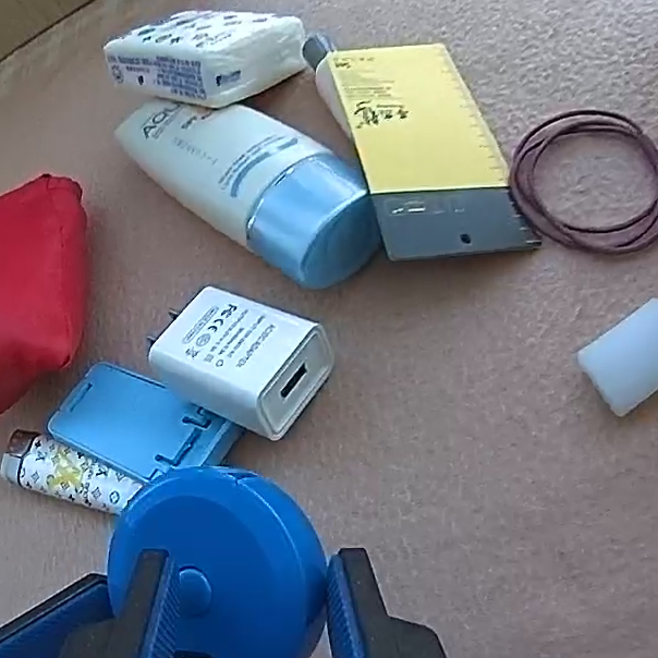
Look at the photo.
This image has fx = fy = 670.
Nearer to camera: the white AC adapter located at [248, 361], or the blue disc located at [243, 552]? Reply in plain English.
The blue disc, I think.
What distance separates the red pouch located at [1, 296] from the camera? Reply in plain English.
Somewhere near 0.240 meters.
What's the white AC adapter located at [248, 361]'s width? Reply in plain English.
The white AC adapter located at [248, 361]: about 0.035 meters.
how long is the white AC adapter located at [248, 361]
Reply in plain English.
About 0.050 meters, I think.
